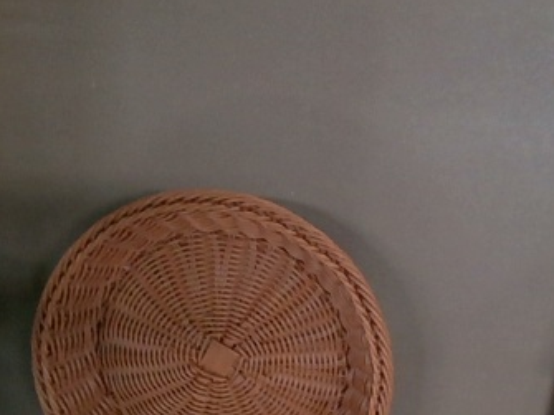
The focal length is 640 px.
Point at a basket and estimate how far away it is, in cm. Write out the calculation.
Position in the image: (215, 367)
Edges: (33, 362), (391, 362)
Size in pixels = 391 - 33 = 358 px
True size ≈ 28.9 cm
Distance from the camera = focal length · true size / size in pixels = 640 · 28.9 / 358 = 51.7 cm
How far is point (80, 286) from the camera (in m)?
0.517
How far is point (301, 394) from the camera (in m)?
0.562
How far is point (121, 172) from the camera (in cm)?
53.4
